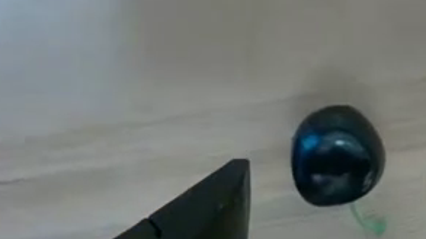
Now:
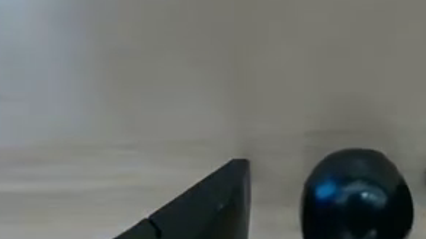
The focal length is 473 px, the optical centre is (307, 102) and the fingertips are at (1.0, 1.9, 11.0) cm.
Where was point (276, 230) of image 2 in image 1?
[274, 188]
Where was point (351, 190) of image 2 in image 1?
[331, 139]
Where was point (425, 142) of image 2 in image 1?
[389, 96]
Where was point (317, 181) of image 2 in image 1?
[302, 134]
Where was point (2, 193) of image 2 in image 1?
[41, 176]
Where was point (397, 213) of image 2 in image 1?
[370, 154]
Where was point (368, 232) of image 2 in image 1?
[348, 173]
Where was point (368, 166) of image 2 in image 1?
[344, 118]
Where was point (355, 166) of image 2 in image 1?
[333, 119]
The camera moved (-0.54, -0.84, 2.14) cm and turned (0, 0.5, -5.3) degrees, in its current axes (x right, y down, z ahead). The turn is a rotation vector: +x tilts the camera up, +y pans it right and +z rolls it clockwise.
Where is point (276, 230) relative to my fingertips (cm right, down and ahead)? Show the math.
Match in image 1: (274, 188)
Lens distortion: small
Without the rotation = (274, 188) rotated by (0, -0.5, 5.3) degrees = (262, 184)
Shift in y = 184 - 230 = -46 px
Pixels from centre = 184 - 102 = 82 px
Depth = (focal length * move down - pixels from centre * move ahead) / shift = (473 * (-0.84) - 82 * 2.14) / (-46) = (-397.32 - 175.48) / (-46) = -572.8 / (-46) = 12.5 cm
Right of the camera = (x - centre x) * depth / focal length = (276 - 307) * 12.5 / 473 = -0.8 cm
Down from the camera = (y - centre y) * depth / focal length = (230 - 102) * 12.5 / 473 = 3.4 cm
Offset = (right, down, depth) - fingertips = (-0.8, 3.4, 12.5) - (1.0, 1.9, 11.0) = (-1.8, 1.5, 1.5) cm
Is that point where the fingertips would close? no
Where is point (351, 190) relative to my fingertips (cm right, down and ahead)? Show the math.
Match in image 1: (331, 139)
Lens distortion: small
Without the rotation = (331, 139) rotated by (0, -0.5, 5.3) degrees = (323, 141)
Shift in y = 141 - 190 = -49 px
Pixels from centre = 141 - 102 = 39 px
Depth = (focal length * move down - pixels from centre * move ahead) / shift = (473 * (-0.84) - 39 * 2.14) / (-49) = (-397.32 - 83.46) / (-49) = -480.78 / (-49) = 9.8 cm
Right of the camera = (x - centre x) * depth / focal length = (351 - 307) * 9.8 / 473 = 0.9 cm
Down from the camera = (y - centre y) * depth / focal length = (190 - 102) * 9.8 / 473 = 1.8 cm
Offset = (right, down, depth) - fingertips = (0.9, 1.8, 9.8) - (1.0, 1.9, 11.0) = (-0.1, -0.1, -1.2) cm
Is that point where the fingertips would close? yes
